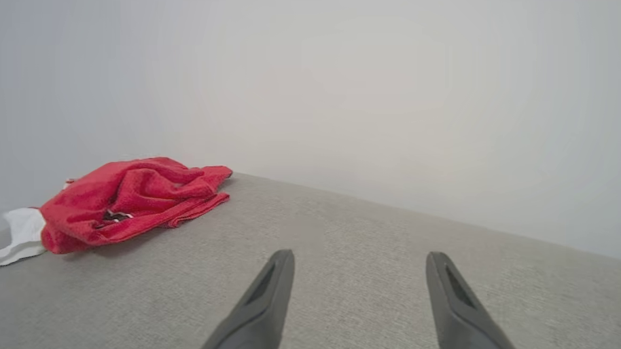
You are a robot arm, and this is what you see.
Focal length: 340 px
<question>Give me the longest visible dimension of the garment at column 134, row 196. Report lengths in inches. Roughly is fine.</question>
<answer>8 inches</answer>
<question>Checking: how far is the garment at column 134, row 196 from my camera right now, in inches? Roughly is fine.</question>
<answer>14 inches</answer>
